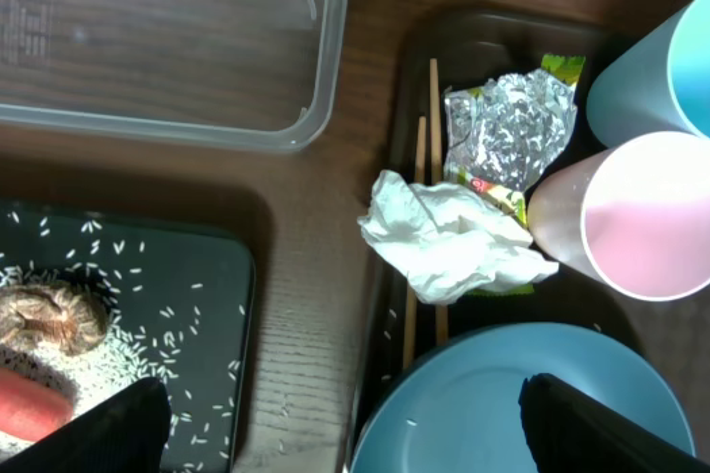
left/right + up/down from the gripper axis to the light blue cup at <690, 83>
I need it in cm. Shift 19.8 centimeters to the right and 4.5 centimeters up.
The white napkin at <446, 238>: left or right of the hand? Pretty sure it's right.
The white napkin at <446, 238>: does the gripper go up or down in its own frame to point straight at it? For pointing at the white napkin at <446, 238>, the required vertical shift in the gripper frame is down.
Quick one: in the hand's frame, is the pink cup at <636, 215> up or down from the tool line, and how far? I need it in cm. The up/down move of the end effector in its own frame that lines it up with the pink cup at <636, 215> is 2.1 centimeters down.
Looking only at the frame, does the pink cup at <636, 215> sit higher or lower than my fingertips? The pink cup at <636, 215> is higher in the frame.
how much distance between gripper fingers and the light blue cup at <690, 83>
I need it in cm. My estimate: 28.2 centimeters.
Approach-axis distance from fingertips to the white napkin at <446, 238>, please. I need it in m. Around 0.150 meters to go.
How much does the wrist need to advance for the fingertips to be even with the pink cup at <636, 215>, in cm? It's 15.5 centimeters.
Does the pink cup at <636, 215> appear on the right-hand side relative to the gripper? Yes.
